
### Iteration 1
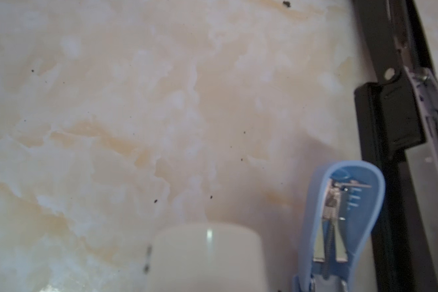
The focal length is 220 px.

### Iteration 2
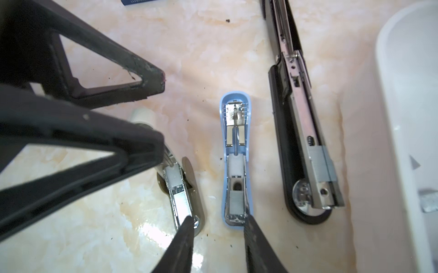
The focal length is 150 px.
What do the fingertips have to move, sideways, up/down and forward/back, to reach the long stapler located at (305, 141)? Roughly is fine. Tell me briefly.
Looks like 3 in to the right, 1 in up and 2 in forward.

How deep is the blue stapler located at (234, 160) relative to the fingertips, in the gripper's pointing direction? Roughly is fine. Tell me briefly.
About 2 in, forward only.

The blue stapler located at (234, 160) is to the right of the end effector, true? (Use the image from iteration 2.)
Yes.

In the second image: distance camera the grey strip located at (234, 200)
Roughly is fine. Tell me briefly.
Approximately 5 in.

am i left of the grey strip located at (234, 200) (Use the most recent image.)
Yes.

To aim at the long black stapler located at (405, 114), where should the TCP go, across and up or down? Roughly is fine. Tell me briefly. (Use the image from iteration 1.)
Roughly 4 in to the right and 2 in up.

